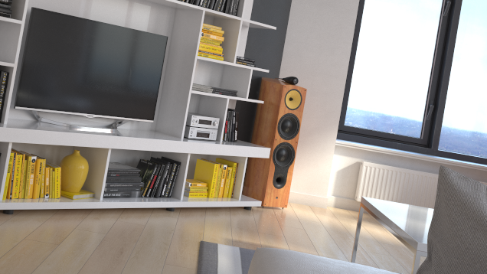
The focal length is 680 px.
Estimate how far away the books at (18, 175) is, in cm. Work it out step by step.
Edges: (20, 151), (16, 198)
True size ≈ 28.4 cm
Size in pixels = √((20 - 16)² + (198 - 151)²) = 47 px
Distance from the camera = focal length · true size / size in pixels = 680 · 28.4 / 47 = 410.9 cm
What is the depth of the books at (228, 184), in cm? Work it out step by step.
Edges: (229, 160), (223, 197)
True size ≈ 29.0 cm
Size in pixels = √((229 - 223)² + (197 - 160)²) = 37 px
Distance from the camera = focal length · true size / size in pixels = 680 · 29.0 / 37 = 533.0 cm
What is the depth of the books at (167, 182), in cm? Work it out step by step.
Edges: (171, 162), (162, 197)
True size ≈ 25.2 cm
Size in pixels = √((171 - 162)² + (197 - 162)²) = 36 px
Distance from the camera = focal length · true size / size in pixels = 680 · 25.2 / 36 = 476.0 cm
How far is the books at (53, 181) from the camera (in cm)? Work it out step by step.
Edges: (53, 165), (52, 199)
True size ≈ 20.9 cm
Size in pixels = √((53 - 52)² + (199 - 165)²) = 34 px
Distance from the camera = focal length · true size / size in pixels = 680 · 20.9 / 34 = 418.0 cm
